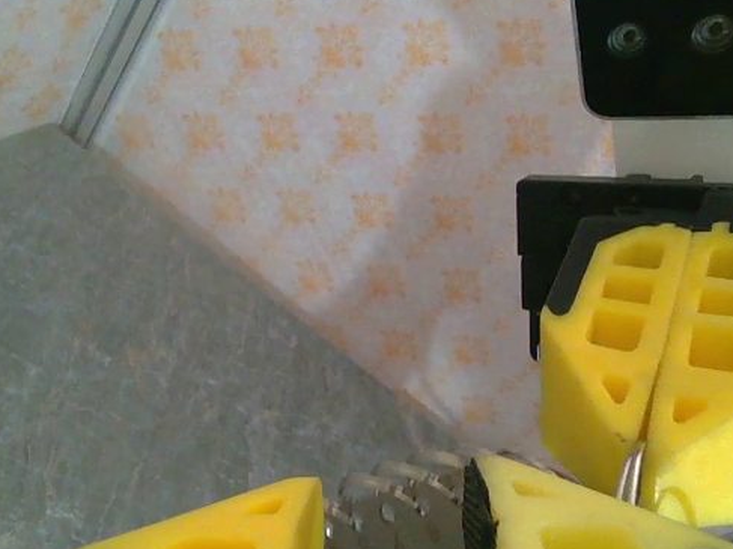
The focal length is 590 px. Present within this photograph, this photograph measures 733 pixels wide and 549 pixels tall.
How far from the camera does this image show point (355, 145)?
67.4 cm

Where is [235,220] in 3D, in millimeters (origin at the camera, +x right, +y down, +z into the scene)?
(-166, -69, 760)

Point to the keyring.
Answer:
[634,471]

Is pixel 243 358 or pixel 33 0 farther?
pixel 243 358

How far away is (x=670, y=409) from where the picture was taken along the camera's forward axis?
100 mm

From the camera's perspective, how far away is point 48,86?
2.120ft

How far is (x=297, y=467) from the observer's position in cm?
59.4

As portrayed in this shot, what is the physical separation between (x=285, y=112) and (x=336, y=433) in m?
0.367

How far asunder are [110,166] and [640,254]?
734 millimetres

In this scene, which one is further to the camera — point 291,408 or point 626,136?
point 291,408

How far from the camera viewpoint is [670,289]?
119mm

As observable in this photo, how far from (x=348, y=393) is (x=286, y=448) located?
0.433 feet

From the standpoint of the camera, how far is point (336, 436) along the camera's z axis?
654 mm

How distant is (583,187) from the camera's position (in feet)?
0.533

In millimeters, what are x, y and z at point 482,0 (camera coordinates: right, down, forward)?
(114, -269, 573)

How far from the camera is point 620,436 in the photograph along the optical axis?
0.099 m

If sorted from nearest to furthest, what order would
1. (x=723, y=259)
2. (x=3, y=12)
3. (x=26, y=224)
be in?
1. (x=723, y=259)
2. (x=3, y=12)
3. (x=26, y=224)

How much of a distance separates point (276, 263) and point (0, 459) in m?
0.399
